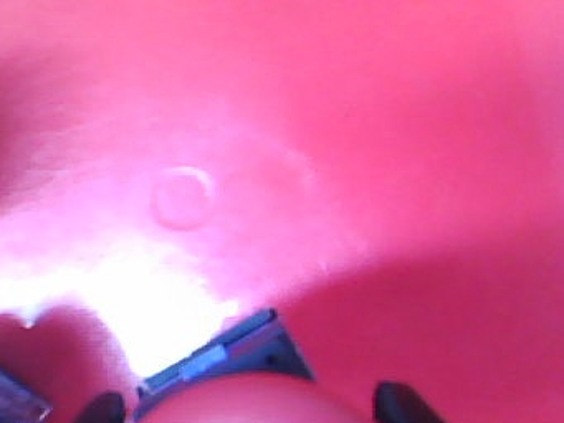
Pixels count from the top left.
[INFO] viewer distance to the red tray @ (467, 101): 7.9 in.
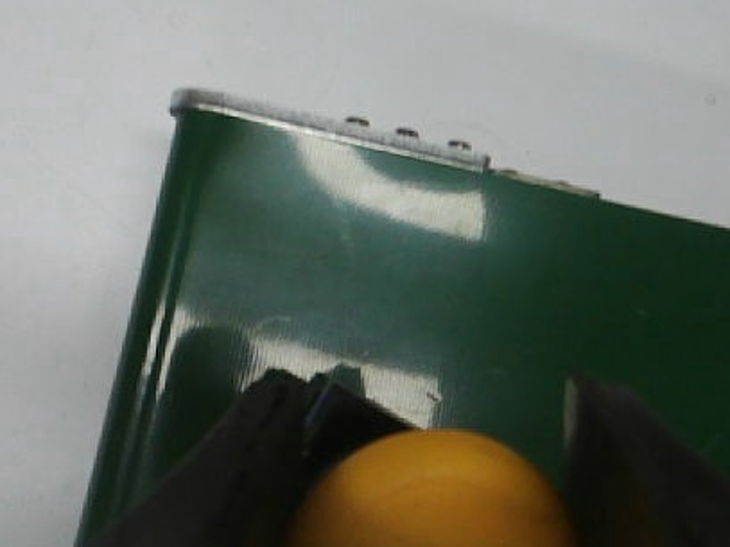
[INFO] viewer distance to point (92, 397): 10.8 in.
